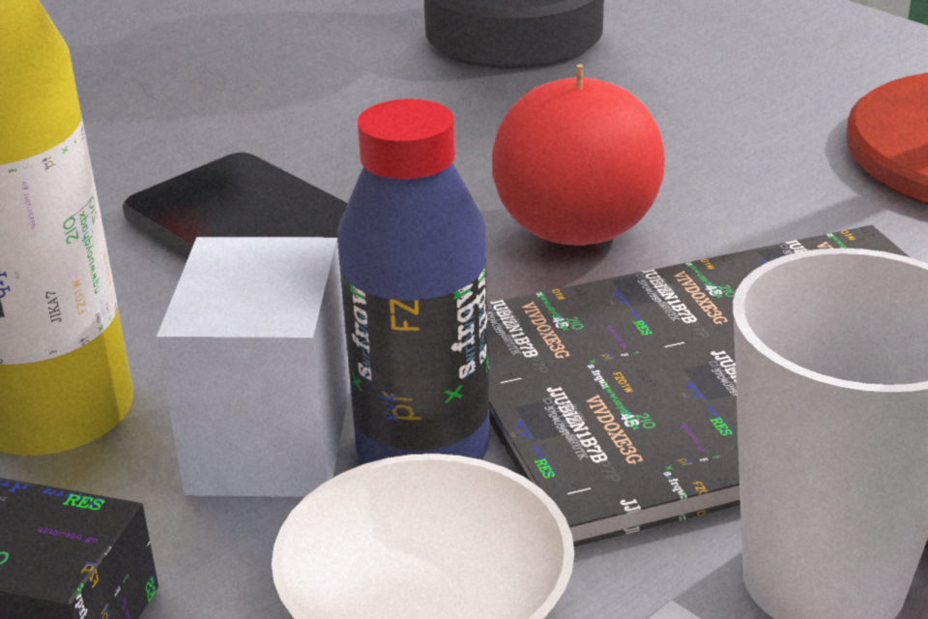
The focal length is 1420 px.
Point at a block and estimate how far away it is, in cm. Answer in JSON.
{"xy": [256, 366], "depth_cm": 45.7}
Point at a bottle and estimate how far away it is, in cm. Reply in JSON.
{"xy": [414, 290], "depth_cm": 44.8}
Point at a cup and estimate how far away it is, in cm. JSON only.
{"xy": [831, 434], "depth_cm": 37.7}
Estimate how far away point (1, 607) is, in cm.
40.6
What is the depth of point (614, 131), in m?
0.582
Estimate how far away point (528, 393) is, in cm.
51.7
